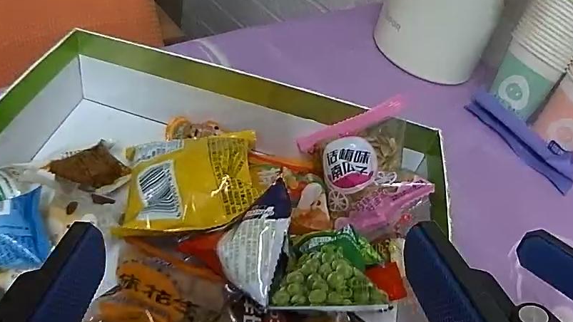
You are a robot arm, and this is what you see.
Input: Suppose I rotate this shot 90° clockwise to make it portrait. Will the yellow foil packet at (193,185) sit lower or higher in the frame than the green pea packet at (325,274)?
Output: Higher.
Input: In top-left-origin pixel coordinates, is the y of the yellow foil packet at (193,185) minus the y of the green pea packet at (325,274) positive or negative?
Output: Negative.
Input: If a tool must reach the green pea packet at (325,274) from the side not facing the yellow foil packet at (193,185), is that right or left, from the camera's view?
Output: Right.
